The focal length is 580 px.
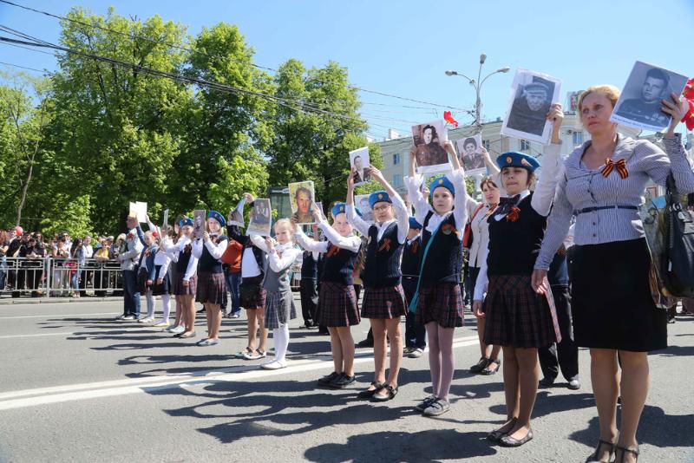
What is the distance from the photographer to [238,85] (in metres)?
33.6

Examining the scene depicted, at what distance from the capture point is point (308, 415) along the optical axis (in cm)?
497

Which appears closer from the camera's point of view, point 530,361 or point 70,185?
point 530,361

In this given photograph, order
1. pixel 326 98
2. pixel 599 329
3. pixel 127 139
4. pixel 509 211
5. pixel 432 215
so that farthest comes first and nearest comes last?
1. pixel 326 98
2. pixel 127 139
3. pixel 432 215
4. pixel 509 211
5. pixel 599 329

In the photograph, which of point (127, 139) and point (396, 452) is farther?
point (127, 139)

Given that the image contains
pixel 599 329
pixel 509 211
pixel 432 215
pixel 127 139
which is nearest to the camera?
pixel 599 329

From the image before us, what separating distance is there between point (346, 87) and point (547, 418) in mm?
43469

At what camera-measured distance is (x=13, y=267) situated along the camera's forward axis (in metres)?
17.5

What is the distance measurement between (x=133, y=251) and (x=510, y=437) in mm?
10261

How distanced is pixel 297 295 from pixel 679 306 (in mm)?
12462

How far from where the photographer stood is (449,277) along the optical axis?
16.9 ft

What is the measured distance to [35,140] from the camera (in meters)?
38.0

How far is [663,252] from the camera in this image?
3.22 m

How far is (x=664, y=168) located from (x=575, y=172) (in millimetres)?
512

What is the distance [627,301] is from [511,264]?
2.98 feet

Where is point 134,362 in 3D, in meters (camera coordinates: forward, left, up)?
(7.43, 2.72, -1.68)

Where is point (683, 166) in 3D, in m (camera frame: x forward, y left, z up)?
(3.31, -1.91, 0.37)

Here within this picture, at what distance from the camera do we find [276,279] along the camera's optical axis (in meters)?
7.08

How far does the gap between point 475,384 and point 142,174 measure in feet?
90.3

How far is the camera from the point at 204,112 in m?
33.2

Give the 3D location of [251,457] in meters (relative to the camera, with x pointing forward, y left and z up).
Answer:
(3.92, 0.65, -1.52)

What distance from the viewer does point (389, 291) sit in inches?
224
